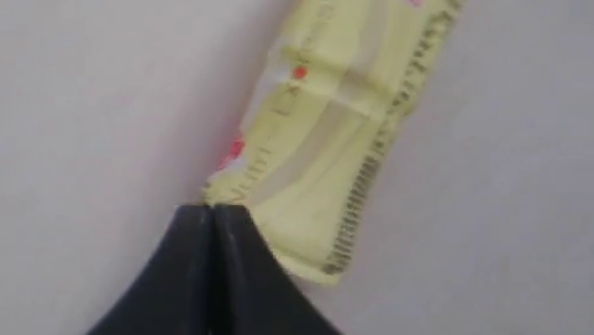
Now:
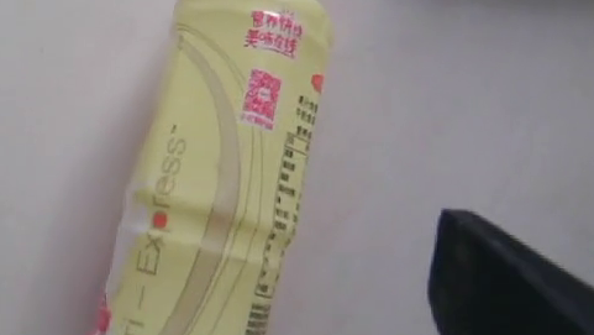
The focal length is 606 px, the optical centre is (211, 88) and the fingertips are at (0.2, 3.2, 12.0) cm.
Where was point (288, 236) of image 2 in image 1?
[409, 107]
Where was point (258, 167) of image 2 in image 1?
[398, 39]
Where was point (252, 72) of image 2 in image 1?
out of view
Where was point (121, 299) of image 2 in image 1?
[255, 133]
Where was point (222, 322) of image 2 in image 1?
[338, 163]
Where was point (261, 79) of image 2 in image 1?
out of view
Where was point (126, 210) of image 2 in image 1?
[270, 63]
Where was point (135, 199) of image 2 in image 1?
[281, 54]
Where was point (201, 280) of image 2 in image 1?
[327, 126]
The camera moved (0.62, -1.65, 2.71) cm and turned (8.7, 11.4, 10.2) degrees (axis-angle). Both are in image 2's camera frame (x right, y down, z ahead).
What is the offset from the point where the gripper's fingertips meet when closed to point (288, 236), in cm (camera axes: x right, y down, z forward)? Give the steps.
Match in image 1: (409, 107)
Lens distortion: small
Without the rotation = (409, 107) rotated by (-8.7, -11.4, -10.2) degrees = (292, 173)
Disparity in y = 173 - 236 = -63 px
Pixels from centre = 173 - 88 = 85 px
Depth = (focal length * move down - pixels from centre * move ahead) / disparity = (606 * (-1.65) - 85 * 2.71) / (-63) = (-999.9 - 230.35) / (-63) = -1230.25 / (-63) = 19.5 cm
Right of the camera = (x - centre x) * depth / focal length = (288 - 211) * 19.5 / 606 = 2.5 cm
Down from the camera = (y - centre y) * depth / focal length = (236 - 88) * 19.5 / 606 = 4.8 cm
From the fingertips = (right, down, depth) - fingertips = (2.5, 4.8, 19.5) - (0.2, 3.2, 12.0) = (2.3, 1.6, 7.5) cm
Between the fingers? no
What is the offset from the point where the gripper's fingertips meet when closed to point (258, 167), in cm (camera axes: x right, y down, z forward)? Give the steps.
Match in image 1: (398, 39)
Lens distortion: small
Without the rotation = (398, 39) rotated by (-8.7, -11.4, -10.2) degrees = (269, 111)
Disparity in y = 111 - 167 = -56 px
Pixels from centre = 111 - 88 = 23 px
Depth = (focal length * move down - pixels from centre * move ahead) / disparity = (606 * (-1.65) - 23 * 2.71) / (-56) = (-999.9 - 62.33) / (-56) = -1062.23 / (-56) = 19.0 cm
Right of the camera = (x - centre x) * depth / focal length = (258 - 211) * 19.0 / 606 = 1.5 cm
Down from the camera = (y - centre y) * depth / focal length = (167 - 88) * 19.0 / 606 = 2.5 cm
From the fingertips = (right, down, depth) - fingertips = (1.5, 2.5, 19.0) - (0.2, 3.2, 12.0) = (1.3, -0.7, 7.0) cm
Between the fingers? no
